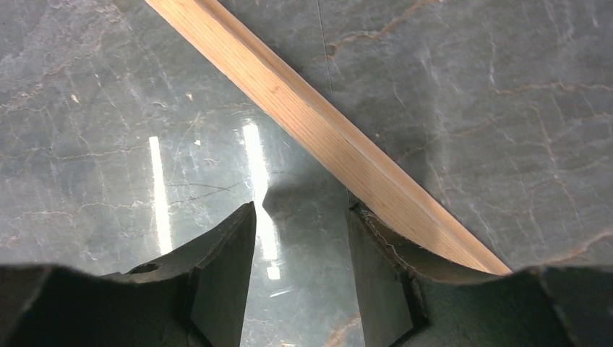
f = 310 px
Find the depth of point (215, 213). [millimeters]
Around 170 mm.
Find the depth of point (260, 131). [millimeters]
Around 156 mm.
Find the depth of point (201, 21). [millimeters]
Around 142 mm.
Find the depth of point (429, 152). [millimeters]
Around 141 mm.
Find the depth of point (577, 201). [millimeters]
Around 132 mm.
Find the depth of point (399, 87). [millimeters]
Around 139 mm.
